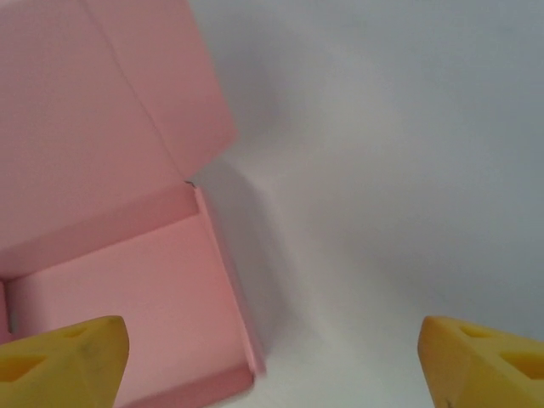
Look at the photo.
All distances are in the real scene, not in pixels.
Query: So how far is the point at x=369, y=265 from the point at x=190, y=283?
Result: The point at x=369, y=265 and the point at x=190, y=283 are 11.2 centimetres apart.
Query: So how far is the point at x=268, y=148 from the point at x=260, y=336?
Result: The point at x=268, y=148 and the point at x=260, y=336 are 12.1 centimetres apart.
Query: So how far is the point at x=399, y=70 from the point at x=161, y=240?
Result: The point at x=399, y=70 and the point at x=161, y=240 are 20.2 centimetres apart.
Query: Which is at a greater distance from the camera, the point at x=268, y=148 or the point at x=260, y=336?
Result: Of the point at x=268, y=148 and the point at x=260, y=336, the one farther from the camera is the point at x=268, y=148.
